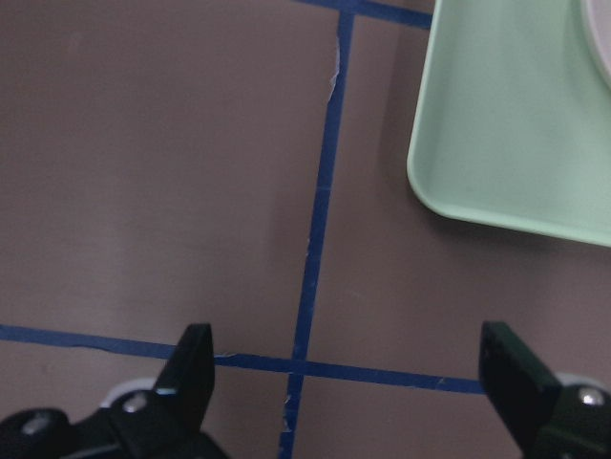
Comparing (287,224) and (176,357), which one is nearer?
(176,357)

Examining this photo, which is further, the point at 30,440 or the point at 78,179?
the point at 78,179

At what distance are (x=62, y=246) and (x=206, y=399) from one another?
18.9 centimetres

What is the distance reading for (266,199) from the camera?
11.16 inches

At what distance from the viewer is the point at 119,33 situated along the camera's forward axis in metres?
0.267

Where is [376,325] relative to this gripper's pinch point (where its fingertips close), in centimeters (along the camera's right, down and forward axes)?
(3.1, 2.7, 13.9)

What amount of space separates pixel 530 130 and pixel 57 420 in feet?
0.981

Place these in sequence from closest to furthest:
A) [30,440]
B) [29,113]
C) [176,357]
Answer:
[30,440] → [176,357] → [29,113]

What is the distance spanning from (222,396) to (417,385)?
0.431 ft

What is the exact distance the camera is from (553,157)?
11.68 inches

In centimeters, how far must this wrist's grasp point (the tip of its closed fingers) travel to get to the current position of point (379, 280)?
14.0

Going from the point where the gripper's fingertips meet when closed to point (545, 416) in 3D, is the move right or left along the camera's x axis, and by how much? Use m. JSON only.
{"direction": "right", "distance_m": 0.042}

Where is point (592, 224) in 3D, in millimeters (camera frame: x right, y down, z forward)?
(190, -3, 304)

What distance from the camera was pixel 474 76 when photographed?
0.944 ft

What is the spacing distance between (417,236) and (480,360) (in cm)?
15.6

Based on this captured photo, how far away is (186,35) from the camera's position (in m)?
0.270

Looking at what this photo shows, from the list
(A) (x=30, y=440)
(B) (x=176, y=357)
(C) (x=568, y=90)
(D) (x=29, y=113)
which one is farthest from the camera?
(C) (x=568, y=90)

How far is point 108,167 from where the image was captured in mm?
272

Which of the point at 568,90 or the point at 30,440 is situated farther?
the point at 568,90

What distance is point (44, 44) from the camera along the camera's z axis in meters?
0.263

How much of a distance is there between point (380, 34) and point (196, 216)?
0.162m

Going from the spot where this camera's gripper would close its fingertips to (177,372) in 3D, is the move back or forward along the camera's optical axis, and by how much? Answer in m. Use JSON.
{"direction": "back", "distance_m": 0.045}

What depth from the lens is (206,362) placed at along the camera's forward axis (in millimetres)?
137

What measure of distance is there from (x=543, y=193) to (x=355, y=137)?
0.435ft

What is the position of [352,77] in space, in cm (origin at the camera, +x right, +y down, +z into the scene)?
(2.5, -9.4, 28.1)

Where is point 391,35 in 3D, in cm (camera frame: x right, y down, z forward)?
(5.0, -12.1, 28.1)

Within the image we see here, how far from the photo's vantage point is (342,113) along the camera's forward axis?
283 millimetres
